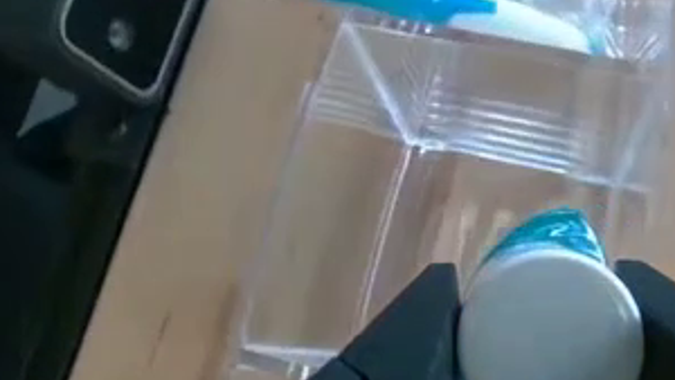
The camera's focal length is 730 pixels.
far object the spot at column 379, row 41 vs the spot at column 556, row 277:
the spot at column 379, row 41
sensor-to-smooth white cap at column 550, row 342 distance:
3.1 inches
distant one of the spot at column 478, row 284, the spot at column 489, row 225:
the spot at column 489, row 225
camera-to-spot at column 401, row 86 distance:
8.8 inches
the spot at column 430, row 288 depth from viewpoint:
3.7 inches
the spot at column 667, row 172 camera distance:
7.7 inches
